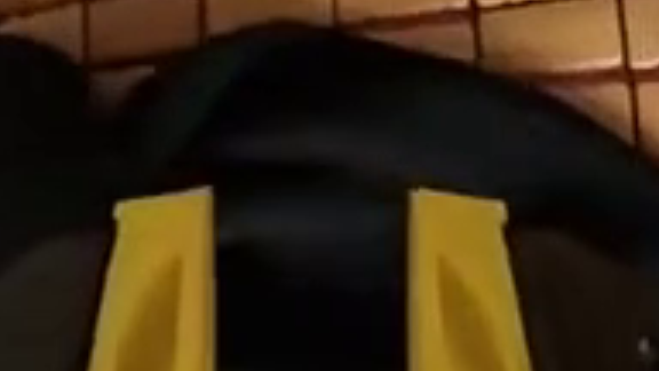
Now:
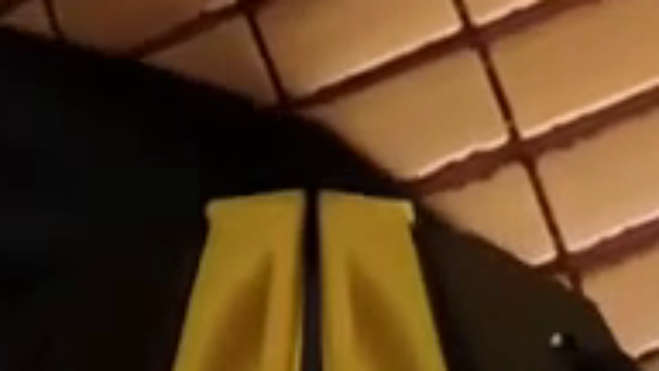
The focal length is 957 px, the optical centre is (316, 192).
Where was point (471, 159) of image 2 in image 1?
out of view
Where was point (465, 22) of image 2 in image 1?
out of view
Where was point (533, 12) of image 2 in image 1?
out of view
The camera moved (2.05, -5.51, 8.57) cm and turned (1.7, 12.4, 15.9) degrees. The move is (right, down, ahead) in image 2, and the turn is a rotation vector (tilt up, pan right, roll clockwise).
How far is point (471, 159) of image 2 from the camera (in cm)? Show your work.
Same point in image 1: out of view, so can't triangulate
Depth by eye: about 23.8 cm
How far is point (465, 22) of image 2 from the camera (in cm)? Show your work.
Same point in image 1: out of view, so can't triangulate
Depth by eye: about 23.9 cm
